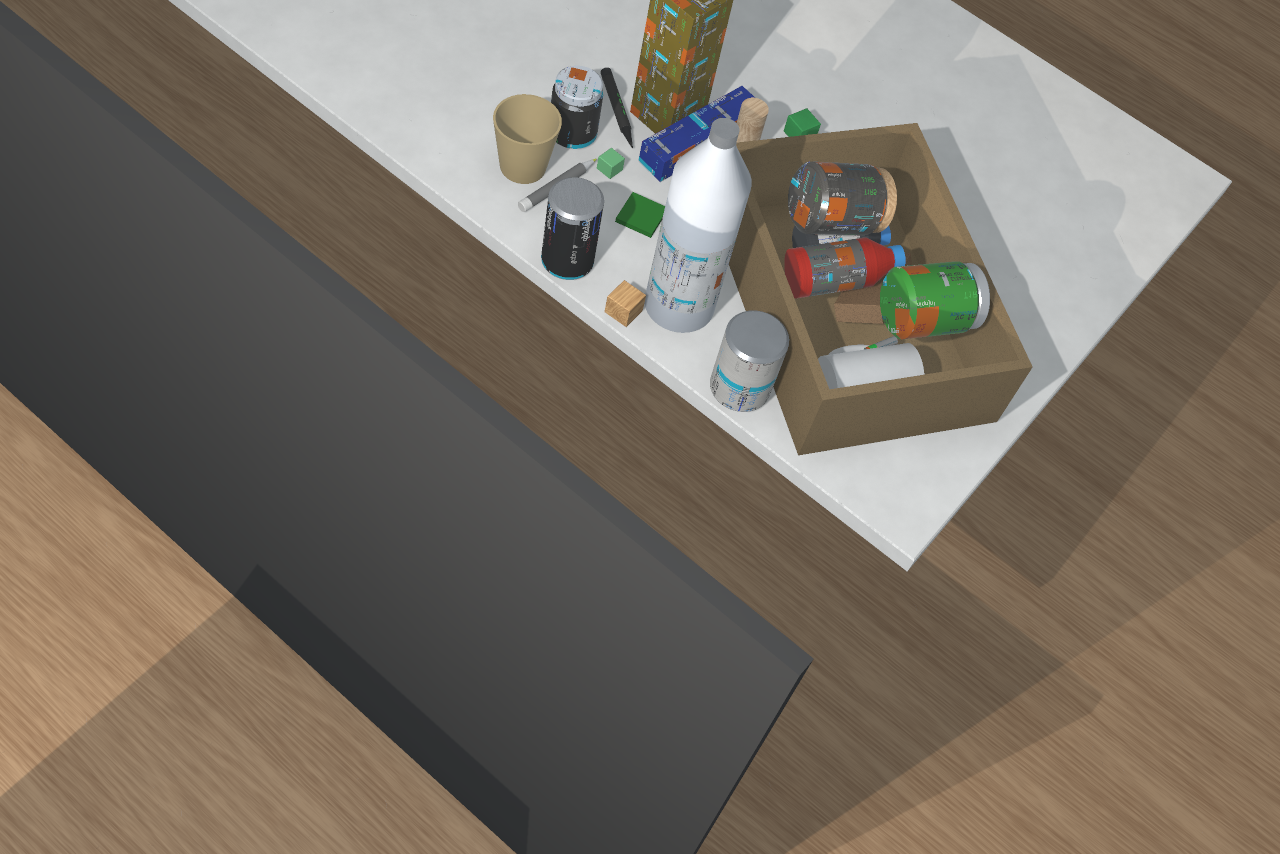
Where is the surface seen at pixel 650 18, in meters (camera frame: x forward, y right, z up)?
(1.800, 0.013, 0.510)

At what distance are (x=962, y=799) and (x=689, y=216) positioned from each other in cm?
114.0

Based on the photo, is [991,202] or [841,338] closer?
[841,338]

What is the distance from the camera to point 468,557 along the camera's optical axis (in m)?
1.484

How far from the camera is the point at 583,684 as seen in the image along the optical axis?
1.496 metres

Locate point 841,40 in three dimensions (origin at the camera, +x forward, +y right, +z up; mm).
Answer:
(2074, 290, 556)

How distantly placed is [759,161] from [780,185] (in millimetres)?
65

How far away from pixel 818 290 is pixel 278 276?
667 mm

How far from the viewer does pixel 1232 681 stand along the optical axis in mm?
2422

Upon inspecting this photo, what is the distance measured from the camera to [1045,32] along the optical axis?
10.572 feet

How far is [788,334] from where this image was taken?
65.40 inches

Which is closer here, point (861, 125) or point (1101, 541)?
point (861, 125)

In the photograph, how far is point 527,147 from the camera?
177.8 cm

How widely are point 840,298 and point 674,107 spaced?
343 mm

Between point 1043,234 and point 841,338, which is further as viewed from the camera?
point 1043,234

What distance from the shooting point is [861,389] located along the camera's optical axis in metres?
1.605

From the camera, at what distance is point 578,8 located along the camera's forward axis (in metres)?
2.037

